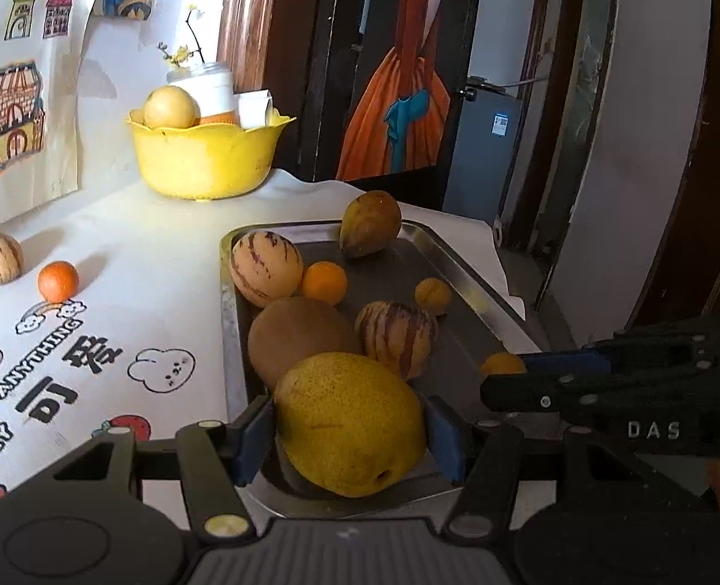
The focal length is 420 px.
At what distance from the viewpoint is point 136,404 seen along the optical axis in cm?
19.4

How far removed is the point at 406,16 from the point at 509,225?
1.729 metres

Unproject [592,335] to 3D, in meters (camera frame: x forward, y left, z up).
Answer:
(1.199, -0.753, -0.134)

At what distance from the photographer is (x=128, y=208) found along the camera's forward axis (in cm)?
42.4

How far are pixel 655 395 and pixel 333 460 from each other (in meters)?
0.115

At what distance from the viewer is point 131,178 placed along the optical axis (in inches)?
19.40

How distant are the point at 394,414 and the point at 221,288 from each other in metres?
0.201

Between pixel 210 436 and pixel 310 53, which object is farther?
pixel 310 53

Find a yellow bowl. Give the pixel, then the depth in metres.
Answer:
[207, 158], 0.415 metres

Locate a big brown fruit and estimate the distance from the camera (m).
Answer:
(298, 332), 0.207 m

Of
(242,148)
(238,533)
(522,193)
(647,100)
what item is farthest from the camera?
(522,193)

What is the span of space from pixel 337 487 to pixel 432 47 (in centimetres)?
122.2

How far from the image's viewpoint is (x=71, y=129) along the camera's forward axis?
359 mm

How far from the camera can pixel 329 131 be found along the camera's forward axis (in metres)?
0.832

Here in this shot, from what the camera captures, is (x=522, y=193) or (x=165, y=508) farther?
(x=522, y=193)

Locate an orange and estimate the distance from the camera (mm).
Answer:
(324, 283), 292 mm

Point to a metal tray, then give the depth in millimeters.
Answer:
(230, 318), 260 millimeters

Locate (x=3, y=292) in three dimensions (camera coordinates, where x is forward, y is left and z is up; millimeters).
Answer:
(248, 291, 3)

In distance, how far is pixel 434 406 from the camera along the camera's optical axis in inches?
5.29

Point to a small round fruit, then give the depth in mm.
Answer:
(432, 297), 299 mm

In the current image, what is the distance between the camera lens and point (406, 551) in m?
0.052

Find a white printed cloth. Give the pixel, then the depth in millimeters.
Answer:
[64, 229], 358 millimeters

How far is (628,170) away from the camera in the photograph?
1.081 metres
